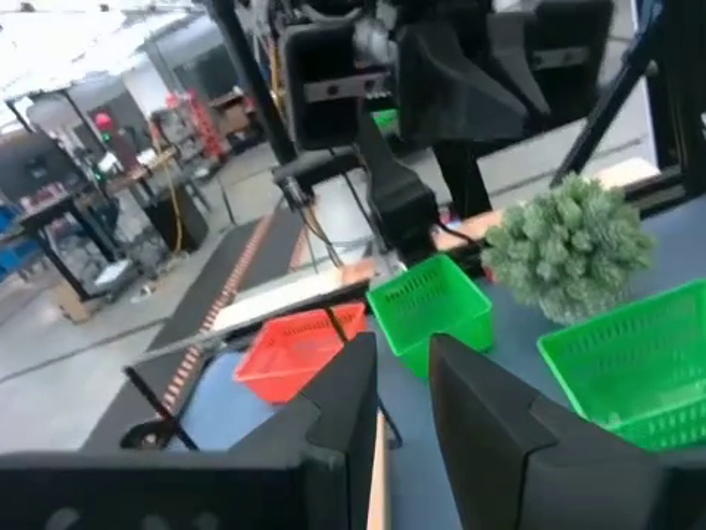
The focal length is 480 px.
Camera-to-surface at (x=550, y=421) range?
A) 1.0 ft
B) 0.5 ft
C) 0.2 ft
C)
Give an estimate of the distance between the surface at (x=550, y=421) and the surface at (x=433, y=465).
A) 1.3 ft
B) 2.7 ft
A)
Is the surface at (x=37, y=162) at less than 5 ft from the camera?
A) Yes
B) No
B)
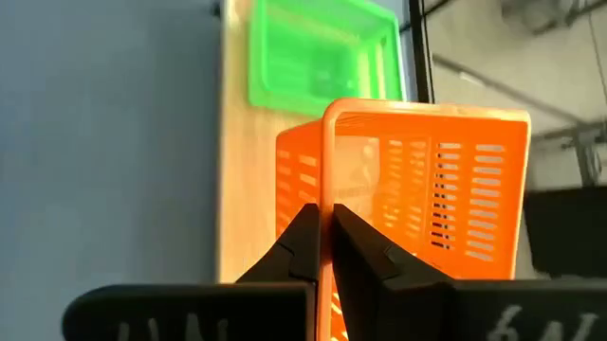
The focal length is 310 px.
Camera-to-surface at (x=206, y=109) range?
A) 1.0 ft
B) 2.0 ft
A)
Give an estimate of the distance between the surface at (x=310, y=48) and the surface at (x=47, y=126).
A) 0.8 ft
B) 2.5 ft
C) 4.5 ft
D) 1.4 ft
A)
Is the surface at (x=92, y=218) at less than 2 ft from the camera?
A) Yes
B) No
A)
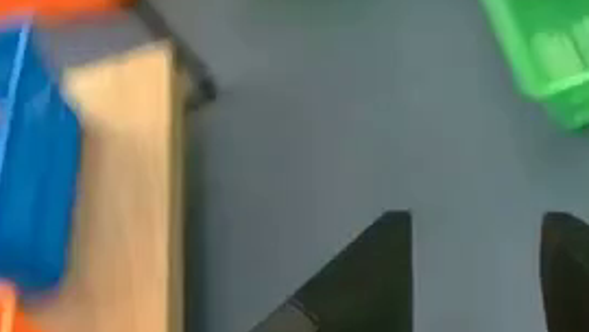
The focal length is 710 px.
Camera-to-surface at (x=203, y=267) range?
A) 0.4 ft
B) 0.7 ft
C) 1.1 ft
C)
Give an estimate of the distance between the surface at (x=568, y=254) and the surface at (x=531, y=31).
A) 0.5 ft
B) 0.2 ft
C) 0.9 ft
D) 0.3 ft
C)
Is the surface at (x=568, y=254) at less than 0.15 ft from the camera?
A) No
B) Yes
A)
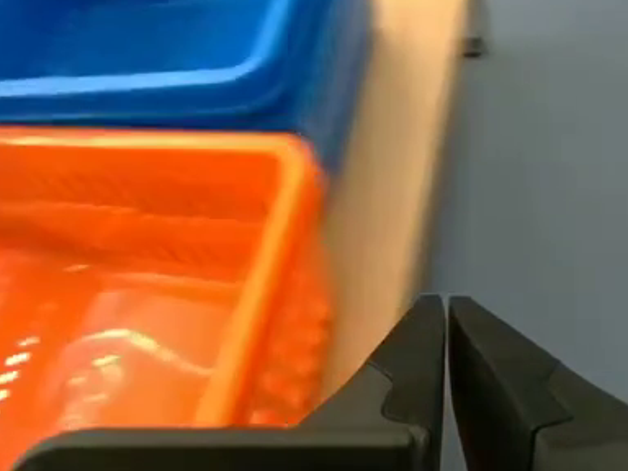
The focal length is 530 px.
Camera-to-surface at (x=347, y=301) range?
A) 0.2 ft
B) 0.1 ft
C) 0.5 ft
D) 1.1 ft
C)
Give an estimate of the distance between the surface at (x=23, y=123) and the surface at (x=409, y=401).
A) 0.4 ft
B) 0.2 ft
A)
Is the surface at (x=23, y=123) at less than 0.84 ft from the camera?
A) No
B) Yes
B)
